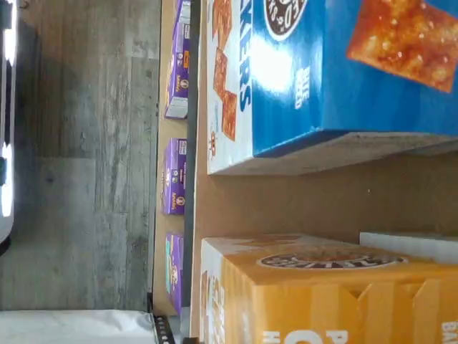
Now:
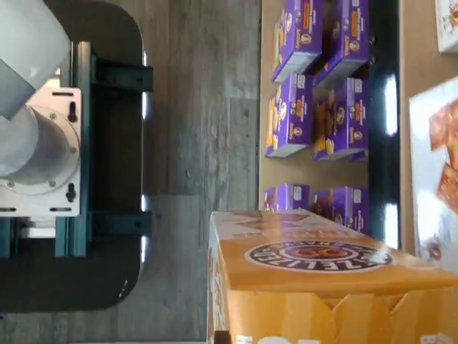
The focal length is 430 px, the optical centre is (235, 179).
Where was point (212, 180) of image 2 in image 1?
[110, 142]
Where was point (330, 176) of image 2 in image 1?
hidden
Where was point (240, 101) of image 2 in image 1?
[142, 61]
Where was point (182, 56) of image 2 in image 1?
[78, 11]
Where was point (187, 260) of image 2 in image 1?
[82, 226]
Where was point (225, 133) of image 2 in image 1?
[126, 94]
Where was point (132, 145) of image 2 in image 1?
out of view
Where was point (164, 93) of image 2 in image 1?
[58, 49]
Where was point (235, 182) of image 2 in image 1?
[136, 145]
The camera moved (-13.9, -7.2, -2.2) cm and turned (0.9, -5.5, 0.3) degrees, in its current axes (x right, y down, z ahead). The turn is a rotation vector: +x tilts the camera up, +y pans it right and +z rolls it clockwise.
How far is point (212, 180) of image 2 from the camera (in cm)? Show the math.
Same point in image 1: (110, 142)
Lens distortion: small
Without the rotation = (110, 142) rotated by (-0.9, 5.5, -0.3) degrees = (154, 150)
Disparity in x = 154 − 212 = -58 px
Pixels from centre = 154 − 235 = -81 px
Depth = (focal length × move right − pixels from centre × move ahead) / disparity = (430 × (-13.9) − (-81) × (-2.2)) / (-58) = (-5977 − 178.2) / (-58) = -6155.2 / (-58) = 106.1 cm
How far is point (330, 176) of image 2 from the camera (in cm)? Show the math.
Same point in image 1: hidden, so can't triangulate
Estimated depth ≈ 104.3 cm
